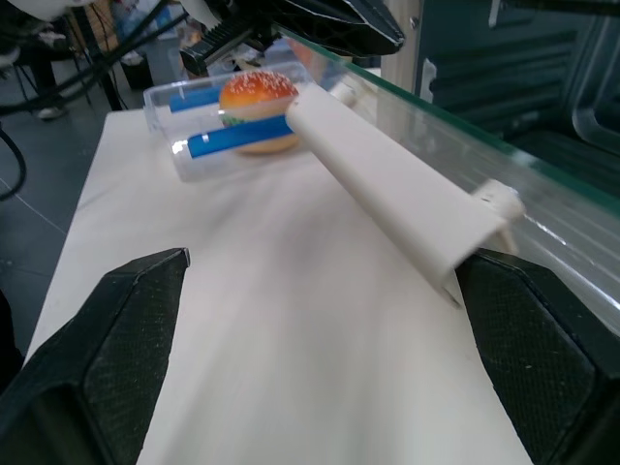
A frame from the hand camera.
The surface at [459, 260] and the surface at [129, 154]: distance?
=> around 45.4 cm
The surface at [549, 351] and the surface at [350, 402]: distance?
=> around 14.8 cm
The surface at [317, 408] and the surface at [595, 69]: distance?
=> around 34.8 cm
Compute the depth difference, the surface at [129, 154] minus the surface at [549, 351].
=> around 39.3 cm
